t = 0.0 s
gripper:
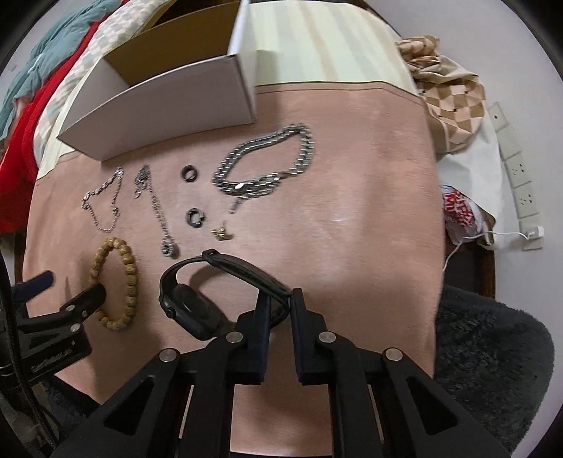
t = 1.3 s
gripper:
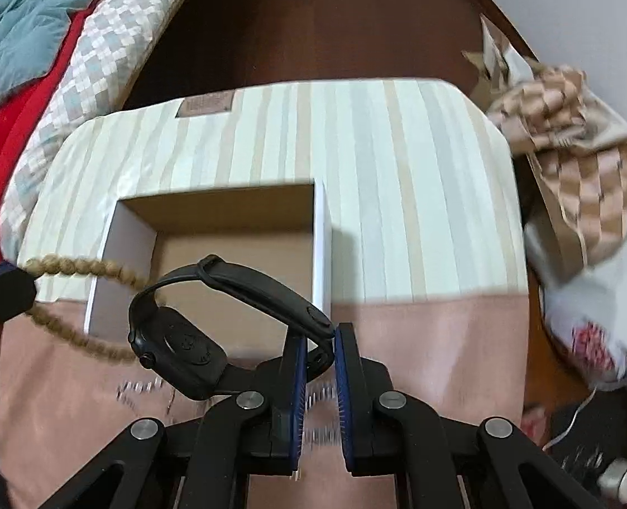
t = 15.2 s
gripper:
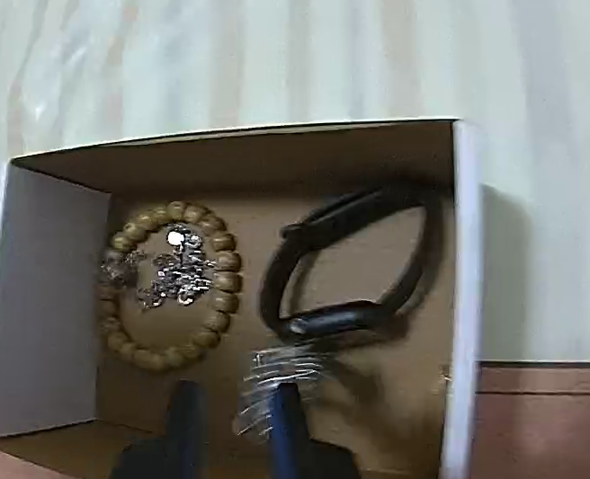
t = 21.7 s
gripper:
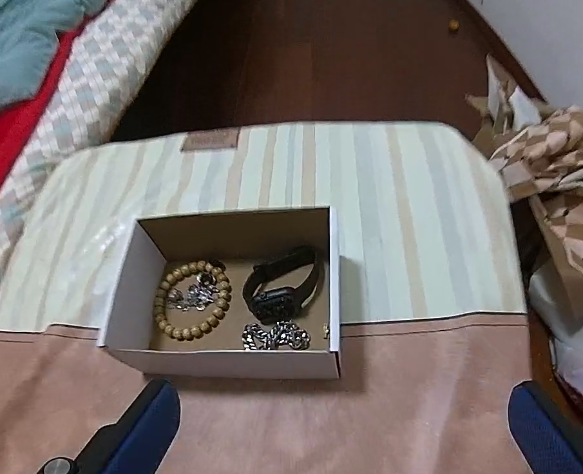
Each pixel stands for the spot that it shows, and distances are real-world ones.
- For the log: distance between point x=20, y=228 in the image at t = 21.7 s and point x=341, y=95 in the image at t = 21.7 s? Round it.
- 1.06 meters.
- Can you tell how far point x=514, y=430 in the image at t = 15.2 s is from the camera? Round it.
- 0.19 meters.
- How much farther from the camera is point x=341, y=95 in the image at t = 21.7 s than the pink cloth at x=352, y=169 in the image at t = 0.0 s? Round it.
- 1.12 meters.
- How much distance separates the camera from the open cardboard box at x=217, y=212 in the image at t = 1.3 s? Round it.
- 0.28 meters.
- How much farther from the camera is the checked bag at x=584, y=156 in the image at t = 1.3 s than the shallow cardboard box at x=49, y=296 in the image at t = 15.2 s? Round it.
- 0.29 meters.
